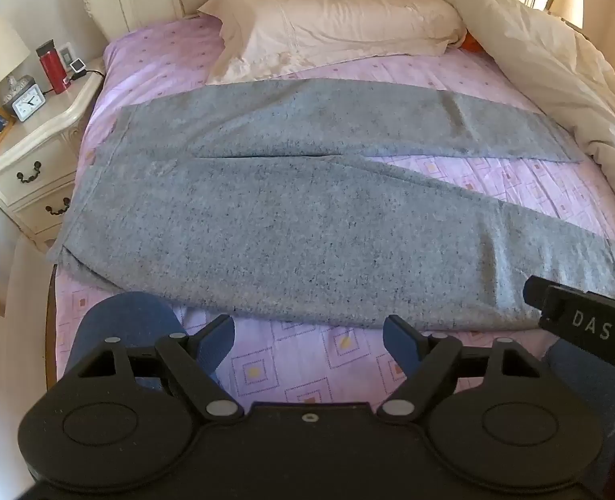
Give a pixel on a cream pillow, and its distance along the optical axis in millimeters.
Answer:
[333,33], 527 millimeters

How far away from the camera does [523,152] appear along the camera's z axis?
0.40 meters

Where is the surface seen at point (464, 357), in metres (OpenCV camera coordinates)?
(0.052, 0.035, 0.084)

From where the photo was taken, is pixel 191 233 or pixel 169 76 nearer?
pixel 191 233

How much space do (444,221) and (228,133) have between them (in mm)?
313

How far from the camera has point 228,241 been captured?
1.079 ft

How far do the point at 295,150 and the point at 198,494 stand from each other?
15.17 inches

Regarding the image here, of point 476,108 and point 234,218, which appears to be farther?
point 476,108

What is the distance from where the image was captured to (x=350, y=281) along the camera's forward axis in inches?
11.99

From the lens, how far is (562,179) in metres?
0.38

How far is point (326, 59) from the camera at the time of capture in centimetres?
53.9

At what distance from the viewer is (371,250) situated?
0.32m

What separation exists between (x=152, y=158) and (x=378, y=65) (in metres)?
0.47

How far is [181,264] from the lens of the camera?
1.030ft

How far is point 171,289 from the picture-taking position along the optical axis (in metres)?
0.30

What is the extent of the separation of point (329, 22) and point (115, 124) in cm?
48.7

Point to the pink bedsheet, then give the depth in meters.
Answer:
(293,362), 0.270 meters

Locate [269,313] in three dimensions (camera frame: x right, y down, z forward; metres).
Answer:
(-0.037, 0.061, 0.287)

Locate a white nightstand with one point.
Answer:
[32, 149]

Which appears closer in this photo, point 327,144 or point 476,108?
point 327,144
